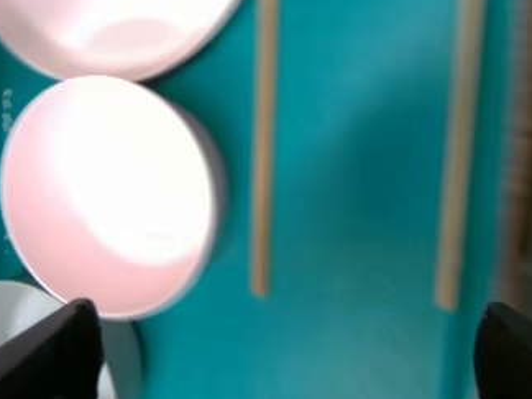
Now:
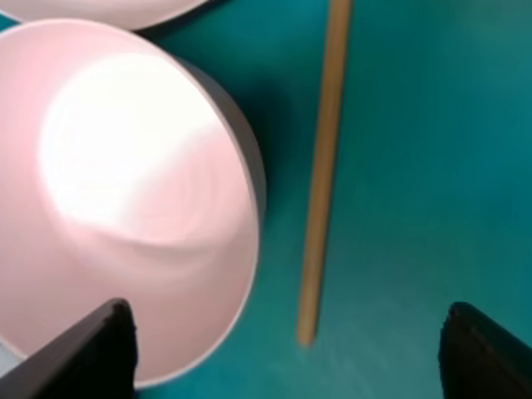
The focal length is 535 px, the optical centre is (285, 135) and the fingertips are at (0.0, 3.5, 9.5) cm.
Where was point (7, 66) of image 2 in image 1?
[55, 110]
